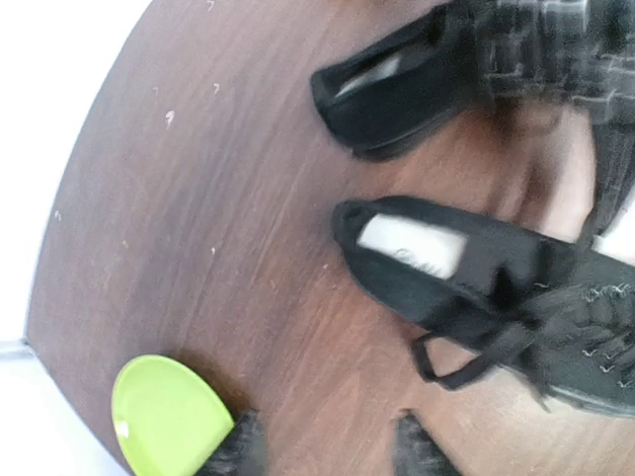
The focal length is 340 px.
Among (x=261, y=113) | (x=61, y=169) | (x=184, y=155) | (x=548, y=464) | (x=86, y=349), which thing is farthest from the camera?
(x=61, y=169)

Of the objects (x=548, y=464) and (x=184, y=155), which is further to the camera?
(x=184, y=155)

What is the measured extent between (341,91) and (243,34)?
18.3cm

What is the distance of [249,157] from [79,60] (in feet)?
1.020

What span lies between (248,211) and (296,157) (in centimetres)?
5.2

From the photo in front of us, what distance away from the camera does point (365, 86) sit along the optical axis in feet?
0.522

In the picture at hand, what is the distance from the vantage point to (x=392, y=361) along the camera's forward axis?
201 millimetres

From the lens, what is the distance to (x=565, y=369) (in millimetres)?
135

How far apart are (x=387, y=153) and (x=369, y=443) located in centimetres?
19.1

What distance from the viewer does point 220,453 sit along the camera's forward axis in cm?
6.6

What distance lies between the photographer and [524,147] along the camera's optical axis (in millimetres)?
188

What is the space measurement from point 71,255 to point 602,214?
46.5 cm

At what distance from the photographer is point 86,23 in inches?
12.07

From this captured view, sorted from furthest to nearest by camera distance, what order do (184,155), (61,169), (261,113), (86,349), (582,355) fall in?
(61,169) → (86,349) → (184,155) → (261,113) → (582,355)

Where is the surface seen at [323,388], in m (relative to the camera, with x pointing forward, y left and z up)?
(0.214, -0.004, -0.101)

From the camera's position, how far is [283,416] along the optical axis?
0.221 meters

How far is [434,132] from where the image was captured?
0.205 metres

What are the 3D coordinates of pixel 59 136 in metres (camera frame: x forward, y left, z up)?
(0.348, 0.340, 0.136)

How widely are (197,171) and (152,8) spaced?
0.279 m

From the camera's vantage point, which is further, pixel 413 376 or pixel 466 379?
pixel 413 376

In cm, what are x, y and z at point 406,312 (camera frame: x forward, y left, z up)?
(16.9, -4.6, -3.8)

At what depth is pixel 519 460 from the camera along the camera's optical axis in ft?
0.534

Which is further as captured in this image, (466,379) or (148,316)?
(148,316)
